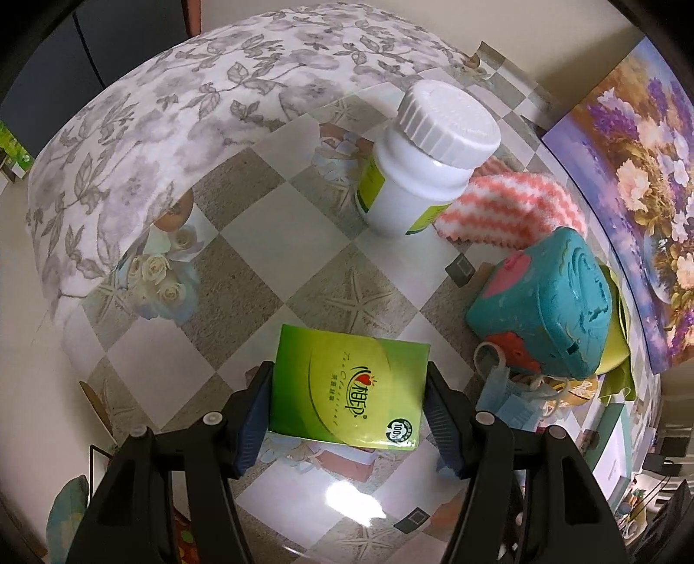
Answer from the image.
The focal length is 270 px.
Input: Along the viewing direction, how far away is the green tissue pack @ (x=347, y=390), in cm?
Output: 10.1 cm.
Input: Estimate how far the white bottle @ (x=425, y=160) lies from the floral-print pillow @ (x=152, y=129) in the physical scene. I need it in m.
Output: 0.254 m.
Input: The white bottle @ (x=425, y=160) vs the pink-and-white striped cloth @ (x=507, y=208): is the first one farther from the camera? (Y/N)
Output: N.
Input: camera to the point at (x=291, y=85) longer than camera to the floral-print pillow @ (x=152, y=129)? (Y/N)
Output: Y.
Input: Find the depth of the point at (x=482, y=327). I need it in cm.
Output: 16.9 cm.
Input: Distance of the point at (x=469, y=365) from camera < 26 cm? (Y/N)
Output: Y.
